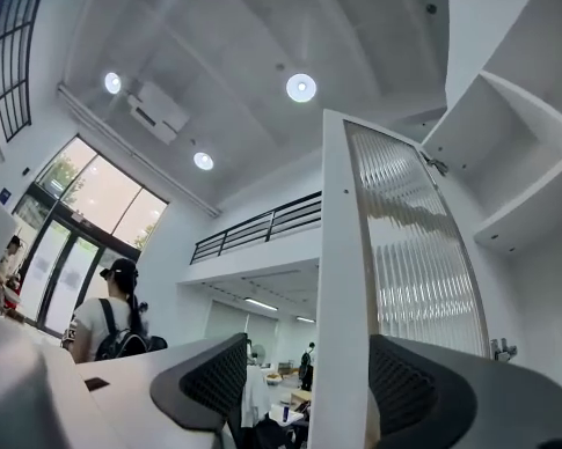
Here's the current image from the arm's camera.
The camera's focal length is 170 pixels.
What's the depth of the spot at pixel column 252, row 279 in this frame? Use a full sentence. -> From where the picture was taken, the spot at pixel column 252, row 279 is about 382.2 centimeters away.
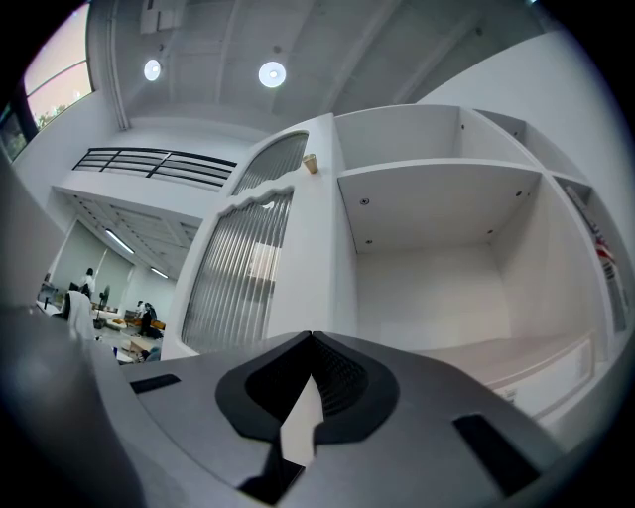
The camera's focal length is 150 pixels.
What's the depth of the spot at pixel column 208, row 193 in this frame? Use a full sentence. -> From where the picture was taken, the spot at pixel column 208, row 193 is about 163.2 centimeters away.
